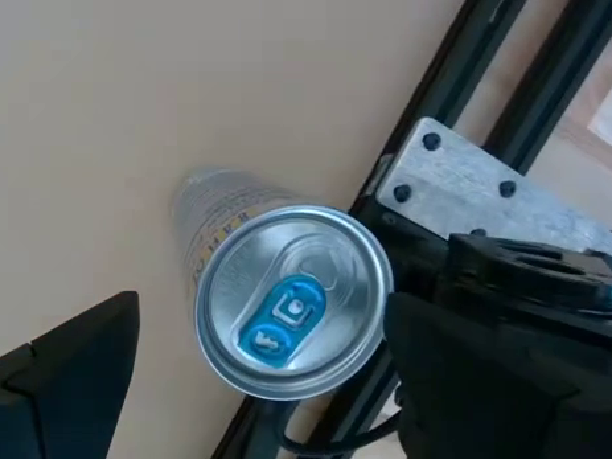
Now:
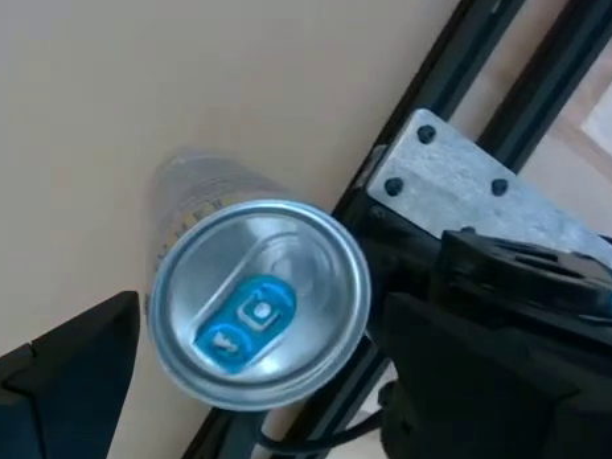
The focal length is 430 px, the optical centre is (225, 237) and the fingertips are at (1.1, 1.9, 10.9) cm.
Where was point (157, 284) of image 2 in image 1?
[200, 293]
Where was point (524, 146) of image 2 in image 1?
[530, 147]
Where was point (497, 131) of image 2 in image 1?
[503, 135]
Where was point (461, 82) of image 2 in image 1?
[464, 90]
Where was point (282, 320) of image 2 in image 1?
[314, 315]
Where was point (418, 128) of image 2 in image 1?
[423, 136]
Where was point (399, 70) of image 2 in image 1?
[402, 81]
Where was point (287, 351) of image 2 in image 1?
[320, 344]
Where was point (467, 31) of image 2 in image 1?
[466, 40]
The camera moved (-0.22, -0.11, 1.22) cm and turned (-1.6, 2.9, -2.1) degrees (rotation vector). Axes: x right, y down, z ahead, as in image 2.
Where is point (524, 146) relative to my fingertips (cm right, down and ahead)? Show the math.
Same point in image 1: (530, 147)
Lens distortion: small
With the camera's turn undone = (530, 147) rotated by (1.6, -2.9, 2.1) degrees = (503, 148)
Shift in x = 503 - 524 = -21 px
Pixels from centre = 503 - 225 = 278 px
Depth = (focal length * move right - pixels from centre * move ahead) / shift = (430 * (-0.22) - 278 * 1.22) / (-21) = (-94.6 - 339.16) / (-21) = -433.76 / (-21) = 20.7 cm
Right of the camera ≈ 14.6 cm
Down from the camera ≈ -4.5 cm
From the fingertips = (right, down, depth) - fingertips = (14.6, -4.5, 20.7) - (1.1, 1.9, 10.9) = (13.5, -6.4, 9.8) cm
Would closing now pinch that exact spot? no
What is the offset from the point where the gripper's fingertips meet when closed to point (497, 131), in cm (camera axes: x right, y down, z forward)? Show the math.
Same point in image 1: (503, 135)
Lens distortion: small
With the camera's turn undone = (503, 135) rotated by (1.6, -2.9, 2.1) degrees = (478, 135)
Shift in x = 478 - 497 = -19 px
Pixels from centre = 478 - 225 = 253 px
Depth = (focal length * move right - pixels from centre * move ahead) / shift = (430 * (-0.22) - 253 * 1.22) / (-19) = (-94.6 - 308.66) / (-19) = -403.26 / (-19) = 21.2 cm
Right of the camera = (x - centre x) * depth / focal length = (497 - 225) * 21.2 / 430 = 13.4 cm
Down from the camera = (y - centre y) * depth / focal length = (131 - 237) * 21.2 / 430 = -5.2 cm
From the fingertips = (right, down, depth) - fingertips = (13.4, -5.2, 21.2) - (1.1, 1.9, 10.9) = (12.3, -7.1, 10.3) cm
Would closing now pinch that exact spot? no
